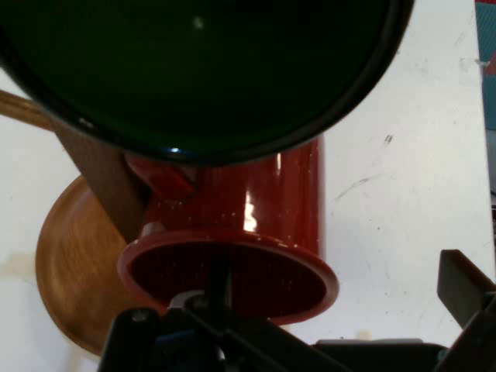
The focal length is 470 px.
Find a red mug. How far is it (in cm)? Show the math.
Position in the image: (253, 213)
Edge pixels: (127, 246), (323, 228)
Size in pixels = √((323 − 127)² + (246 − 228)²) = 197 px
True size ≈ 8.2 cm
Depth = focal length × true size / size in pixels = 470 × 8.2 / 197 = 19.6 cm
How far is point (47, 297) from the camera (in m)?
0.28
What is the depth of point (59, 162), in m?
0.35
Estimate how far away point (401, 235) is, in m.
0.31
